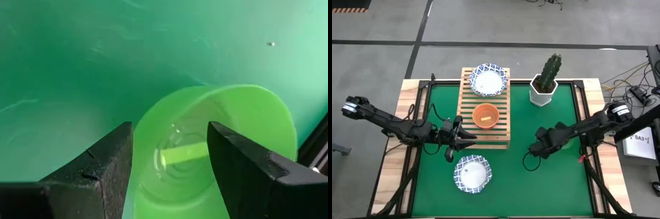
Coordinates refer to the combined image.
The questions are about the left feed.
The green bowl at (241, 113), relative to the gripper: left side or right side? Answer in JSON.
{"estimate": "right"}

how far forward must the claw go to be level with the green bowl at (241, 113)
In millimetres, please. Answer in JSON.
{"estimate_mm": 60}

